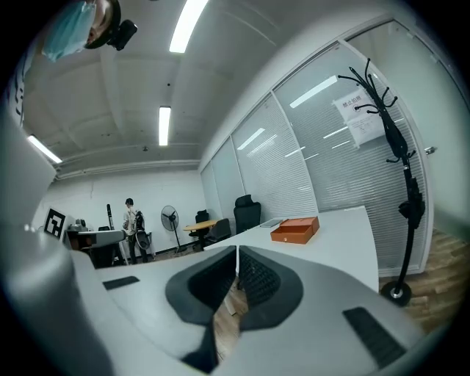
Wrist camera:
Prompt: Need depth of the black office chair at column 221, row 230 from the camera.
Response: 215.2 cm or so.

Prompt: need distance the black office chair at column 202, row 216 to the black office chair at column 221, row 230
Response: roughly 171.7 cm

